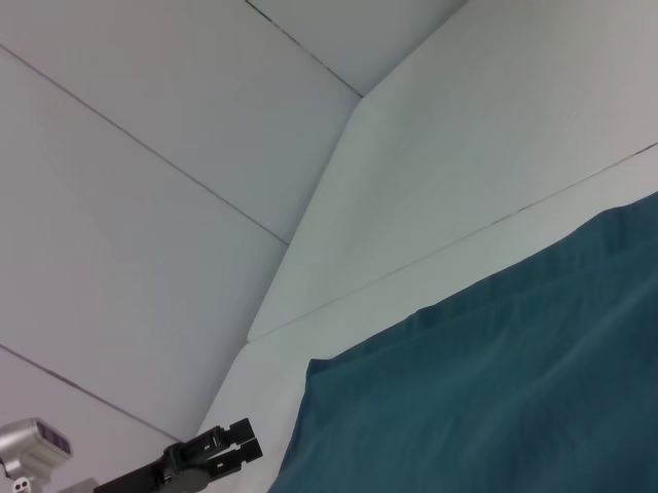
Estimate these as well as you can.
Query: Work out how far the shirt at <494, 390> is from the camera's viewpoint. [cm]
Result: I'd estimate 41.7 centimetres.
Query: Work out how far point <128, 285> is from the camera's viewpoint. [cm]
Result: I'd estimate 96.5 centimetres.
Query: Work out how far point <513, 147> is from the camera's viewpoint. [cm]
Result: I'd estimate 60.9 centimetres.
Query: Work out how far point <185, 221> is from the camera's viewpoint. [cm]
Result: I'd estimate 104.0 centimetres.
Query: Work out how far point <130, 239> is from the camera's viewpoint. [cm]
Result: I'd estimate 98.5 centimetres.
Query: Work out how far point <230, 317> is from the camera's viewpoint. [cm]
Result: I'd estimate 103.5 centimetres.
